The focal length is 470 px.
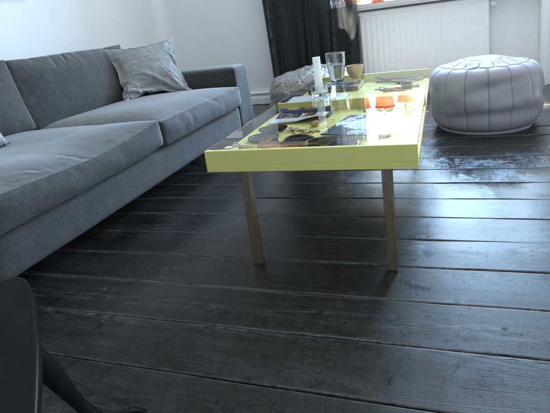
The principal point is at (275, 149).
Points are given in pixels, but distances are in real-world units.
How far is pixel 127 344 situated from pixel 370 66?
10.9 feet

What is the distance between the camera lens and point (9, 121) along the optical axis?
2.28 metres

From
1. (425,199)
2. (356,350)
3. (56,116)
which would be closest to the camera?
(356,350)

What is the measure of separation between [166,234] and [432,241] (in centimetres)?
97

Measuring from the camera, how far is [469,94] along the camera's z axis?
99.1 inches

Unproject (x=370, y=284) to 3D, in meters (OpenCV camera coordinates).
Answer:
(0.27, 0.38, 1.32)

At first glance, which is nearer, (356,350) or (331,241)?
(356,350)

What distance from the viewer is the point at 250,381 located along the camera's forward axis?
1.03 m

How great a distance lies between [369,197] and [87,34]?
2528 mm

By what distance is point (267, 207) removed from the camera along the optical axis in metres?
1.96

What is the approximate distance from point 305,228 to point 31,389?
1.28 meters

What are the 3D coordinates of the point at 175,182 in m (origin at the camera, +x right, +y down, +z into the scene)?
(-0.51, 0.17, 2.46)

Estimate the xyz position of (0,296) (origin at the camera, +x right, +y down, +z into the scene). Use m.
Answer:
(-0.42, 0.22, 0.73)

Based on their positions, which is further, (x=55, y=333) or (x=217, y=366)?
(x=55, y=333)

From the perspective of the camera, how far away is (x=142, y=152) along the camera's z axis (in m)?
2.03

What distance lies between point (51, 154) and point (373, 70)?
2.92m

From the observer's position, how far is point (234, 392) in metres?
1.00

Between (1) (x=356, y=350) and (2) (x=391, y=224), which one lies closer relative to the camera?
(1) (x=356, y=350)

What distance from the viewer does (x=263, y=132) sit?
9.13 metres

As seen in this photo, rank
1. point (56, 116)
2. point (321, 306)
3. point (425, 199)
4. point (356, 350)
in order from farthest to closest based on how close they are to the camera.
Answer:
point (56, 116) → point (425, 199) → point (321, 306) → point (356, 350)

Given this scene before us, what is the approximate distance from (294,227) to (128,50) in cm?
190

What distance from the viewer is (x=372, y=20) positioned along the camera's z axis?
393 centimetres

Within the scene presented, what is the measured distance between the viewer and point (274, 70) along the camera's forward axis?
13.7 feet
